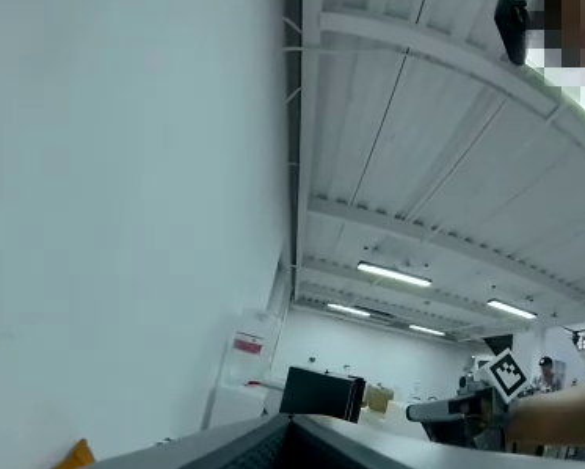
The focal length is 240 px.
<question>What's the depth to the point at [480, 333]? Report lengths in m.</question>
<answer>4.204m</answer>
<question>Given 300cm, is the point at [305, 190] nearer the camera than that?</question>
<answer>yes</answer>
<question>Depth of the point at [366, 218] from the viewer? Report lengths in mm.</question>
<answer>2709mm</answer>
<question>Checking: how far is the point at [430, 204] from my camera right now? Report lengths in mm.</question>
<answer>2385mm</answer>
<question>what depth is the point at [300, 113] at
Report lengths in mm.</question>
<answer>1844mm</answer>
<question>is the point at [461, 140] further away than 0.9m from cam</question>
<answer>yes</answer>
